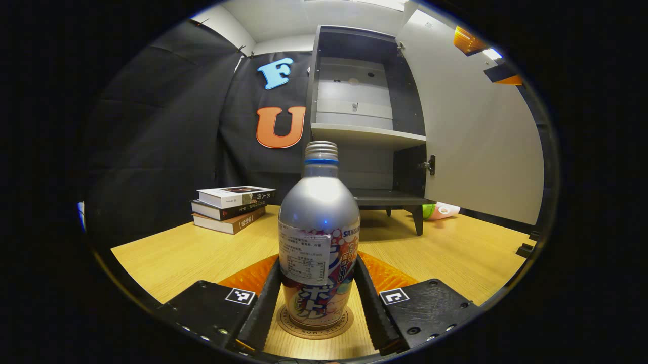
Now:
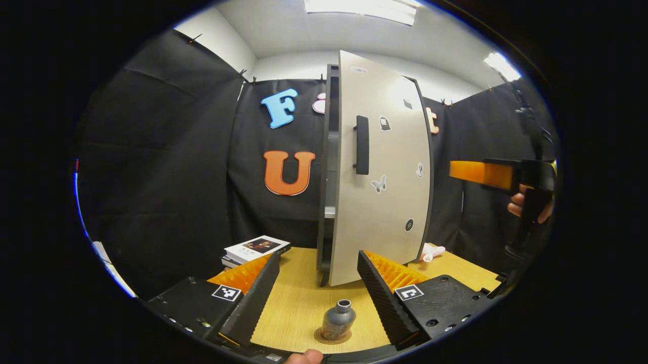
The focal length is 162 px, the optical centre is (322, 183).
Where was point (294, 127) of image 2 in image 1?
[289, 88]
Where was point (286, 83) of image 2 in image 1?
[283, 54]
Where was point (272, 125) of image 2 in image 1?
[267, 87]
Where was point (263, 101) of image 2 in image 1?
[260, 68]
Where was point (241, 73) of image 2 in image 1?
[240, 48]
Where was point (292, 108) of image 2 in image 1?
[288, 72]
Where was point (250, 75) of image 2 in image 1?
[248, 50]
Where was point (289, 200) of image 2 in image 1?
[280, 153]
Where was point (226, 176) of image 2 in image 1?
[217, 133]
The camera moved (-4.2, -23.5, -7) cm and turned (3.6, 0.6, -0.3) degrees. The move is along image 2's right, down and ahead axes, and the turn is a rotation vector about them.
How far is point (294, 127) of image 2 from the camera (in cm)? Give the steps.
Match in image 1: (289, 88)
Lens distortion: too large to triangulate
Estimated depth ≈ 94.1 cm
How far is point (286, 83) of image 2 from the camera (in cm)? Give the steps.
Match in image 1: (283, 54)
Lens distortion: too large to triangulate
Estimated depth ≈ 96.8 cm
